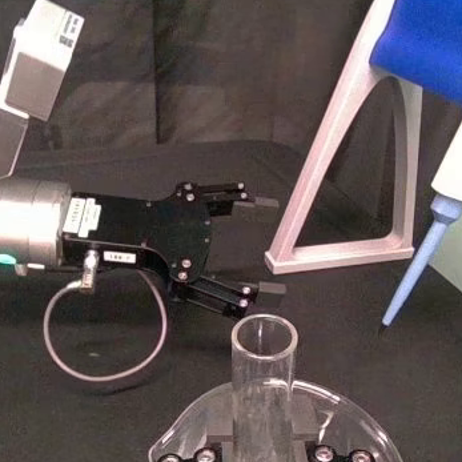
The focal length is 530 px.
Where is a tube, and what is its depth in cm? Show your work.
Pixel: (264, 337)
Edges: (233, 416), (290, 416)
Size in pixels = 290 - 233 = 57 px
Actual size ≈ 1.6 cm
Depth = focal length × actual size / size in pixels = 530 × 1.6 / 57 = 14.9 cm
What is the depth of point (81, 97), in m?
0.72
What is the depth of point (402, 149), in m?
0.50
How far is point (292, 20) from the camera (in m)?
0.75
